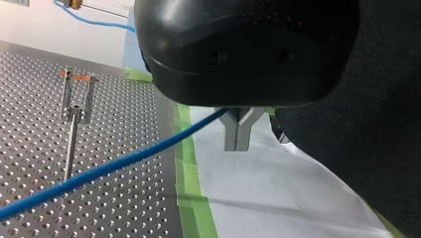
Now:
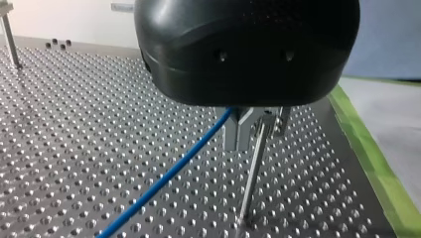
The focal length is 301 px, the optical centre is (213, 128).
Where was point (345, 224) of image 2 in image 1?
[143, 189]
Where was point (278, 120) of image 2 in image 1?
[83, 112]
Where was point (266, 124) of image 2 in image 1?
[76, 114]
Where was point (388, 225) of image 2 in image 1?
[174, 191]
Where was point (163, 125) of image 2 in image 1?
[17, 113]
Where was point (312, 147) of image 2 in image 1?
[143, 140]
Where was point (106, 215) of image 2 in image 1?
out of view
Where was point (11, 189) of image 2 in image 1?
out of view
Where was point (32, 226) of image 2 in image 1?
out of view
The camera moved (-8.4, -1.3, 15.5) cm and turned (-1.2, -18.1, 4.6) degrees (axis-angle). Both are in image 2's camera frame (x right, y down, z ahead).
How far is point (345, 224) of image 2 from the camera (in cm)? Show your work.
Same point in image 1: (143, 189)
Lens distortion: small
With the camera's turn undone = (143, 189) rotated by (1.2, 18.1, -4.6) degrees = (244, 183)
Disparity in x = 244 - 345 = -101 px
Pixels from centre = 244 - 213 = 31 px
Depth = (focal length * move right - pixels from centre * move ahead) / disparity = (301 * (-8.4) - 31 * 15.5) / (-101) = (-2528.4 - 480.5) / (-101) = -3008.9 / (-101) = 29.8 cm
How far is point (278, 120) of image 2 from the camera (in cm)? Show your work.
Same point in image 1: (83, 112)
Lens distortion: small
With the camera's turn undone = (83, 112) rotated by (1.2, 18.1, -4.6) degrees = (184, 113)
Disparity in x = 184 - 278 = -94 px
Pixels from centre = 184 - 213 = -29 px
Depth = (focal length * move right - pixels from centre * move ahead) / disparity = (301 * (-8.4) - (-29) * 15.5) / (-94) = (-2528.4 - (-449.5)) / (-94) = -2078.9 / (-94) = 22.1 cm
